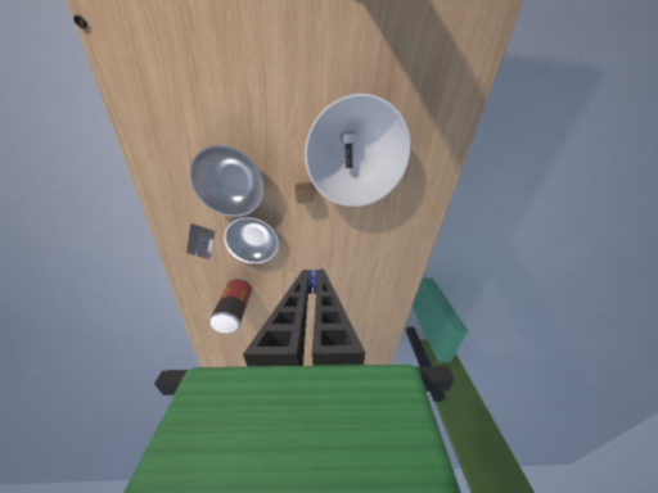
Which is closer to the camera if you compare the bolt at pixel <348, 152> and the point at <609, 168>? the bolt at pixel <348, 152>
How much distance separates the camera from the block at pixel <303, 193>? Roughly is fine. 45 cm
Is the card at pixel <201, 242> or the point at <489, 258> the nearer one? the card at pixel <201, 242>
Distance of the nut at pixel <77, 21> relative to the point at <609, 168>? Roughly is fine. 202 cm
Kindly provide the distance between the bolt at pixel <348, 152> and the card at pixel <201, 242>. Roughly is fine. 39 cm
